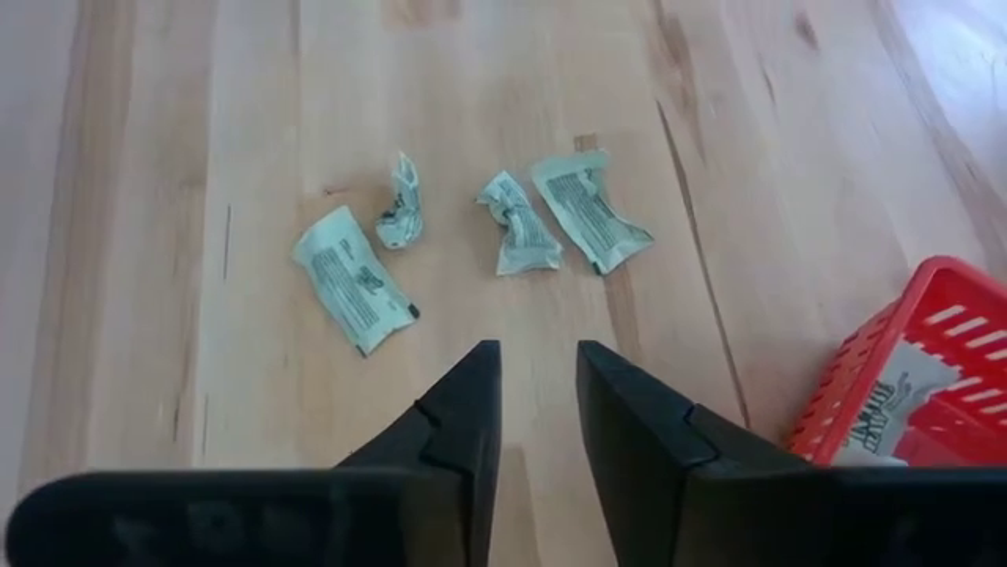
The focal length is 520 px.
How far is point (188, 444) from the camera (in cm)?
20.4
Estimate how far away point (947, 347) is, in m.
0.18
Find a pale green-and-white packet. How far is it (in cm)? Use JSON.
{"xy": [372, 309], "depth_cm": 21.5}
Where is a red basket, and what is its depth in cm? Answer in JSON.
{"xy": [946, 315], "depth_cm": 16.7}
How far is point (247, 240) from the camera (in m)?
0.23
